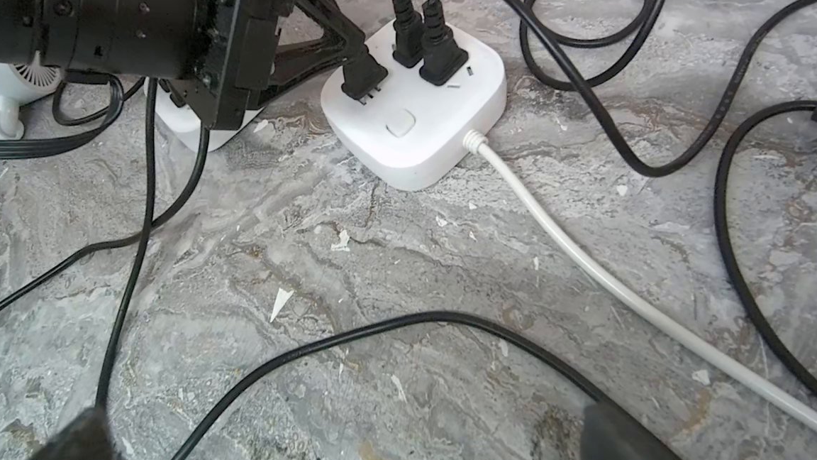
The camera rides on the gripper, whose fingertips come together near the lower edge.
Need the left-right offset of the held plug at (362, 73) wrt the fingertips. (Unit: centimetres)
0.5 cm right
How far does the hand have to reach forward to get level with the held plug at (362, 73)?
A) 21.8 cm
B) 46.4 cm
A
